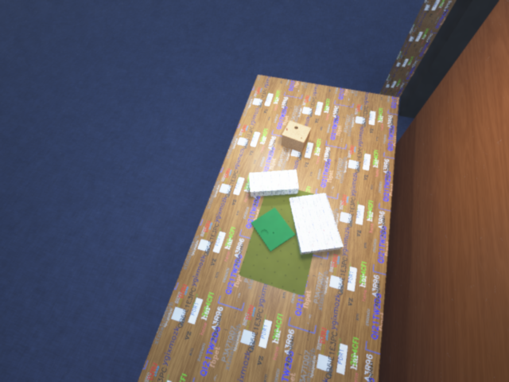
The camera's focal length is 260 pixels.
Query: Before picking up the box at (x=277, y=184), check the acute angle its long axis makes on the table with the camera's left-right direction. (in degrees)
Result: 3
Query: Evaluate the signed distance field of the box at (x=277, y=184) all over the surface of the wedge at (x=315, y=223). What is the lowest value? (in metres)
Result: 0.014
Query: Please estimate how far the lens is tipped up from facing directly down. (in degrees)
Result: 26
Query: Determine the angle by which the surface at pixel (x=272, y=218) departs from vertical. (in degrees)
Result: 90
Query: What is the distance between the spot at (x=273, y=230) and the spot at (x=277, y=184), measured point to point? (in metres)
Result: 0.168
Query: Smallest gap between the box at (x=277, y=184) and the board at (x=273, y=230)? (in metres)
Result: 0.052
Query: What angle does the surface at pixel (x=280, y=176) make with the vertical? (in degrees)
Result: 90
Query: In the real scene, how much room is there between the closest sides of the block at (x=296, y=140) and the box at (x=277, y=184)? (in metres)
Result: 0.110
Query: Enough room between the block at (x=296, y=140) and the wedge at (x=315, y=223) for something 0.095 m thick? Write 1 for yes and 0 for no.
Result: 1
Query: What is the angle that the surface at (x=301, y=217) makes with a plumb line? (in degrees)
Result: 81
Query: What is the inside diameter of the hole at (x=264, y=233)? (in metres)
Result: 0.026
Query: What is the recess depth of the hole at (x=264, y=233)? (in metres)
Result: 0.004
